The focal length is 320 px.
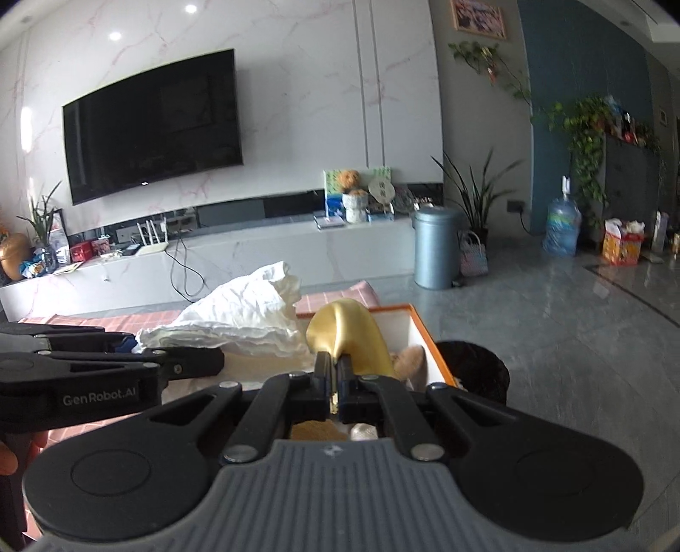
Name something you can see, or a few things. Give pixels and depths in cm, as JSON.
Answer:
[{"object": "marble TV bench", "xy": [238, 255], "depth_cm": 156.9}, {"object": "yellow cloth", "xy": [353, 336], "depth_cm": 15.1}, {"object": "orange-rimmed box", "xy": [419, 340], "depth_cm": 35.6}, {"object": "grey trash can", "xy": [436, 246], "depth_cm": 147.6}, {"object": "black round bin", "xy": [476, 370], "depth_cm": 71.3}]

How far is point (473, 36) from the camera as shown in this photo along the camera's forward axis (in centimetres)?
142.1

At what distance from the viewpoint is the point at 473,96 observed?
1.601m

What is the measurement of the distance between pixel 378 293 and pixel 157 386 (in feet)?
4.935

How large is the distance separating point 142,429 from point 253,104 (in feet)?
5.918

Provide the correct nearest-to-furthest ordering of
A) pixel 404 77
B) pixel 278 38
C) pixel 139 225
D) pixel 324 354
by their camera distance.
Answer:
pixel 324 354
pixel 278 38
pixel 404 77
pixel 139 225

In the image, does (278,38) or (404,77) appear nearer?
(278,38)

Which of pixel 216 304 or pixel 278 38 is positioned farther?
pixel 278 38

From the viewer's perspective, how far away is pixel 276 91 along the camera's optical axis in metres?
1.478

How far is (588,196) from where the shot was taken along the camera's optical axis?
68.39 inches

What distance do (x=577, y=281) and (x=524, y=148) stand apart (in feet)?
3.163

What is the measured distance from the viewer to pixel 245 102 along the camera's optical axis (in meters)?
1.479

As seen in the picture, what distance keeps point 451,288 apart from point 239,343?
1.531 metres

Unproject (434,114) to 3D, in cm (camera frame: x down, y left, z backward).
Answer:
(-101.3, -58.0, -162.3)

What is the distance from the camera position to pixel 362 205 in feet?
5.421

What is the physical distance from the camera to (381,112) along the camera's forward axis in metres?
1.594

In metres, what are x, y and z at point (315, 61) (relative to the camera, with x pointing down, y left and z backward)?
(-1.231, 0.113, -1.432)

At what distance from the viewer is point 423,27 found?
137.8cm
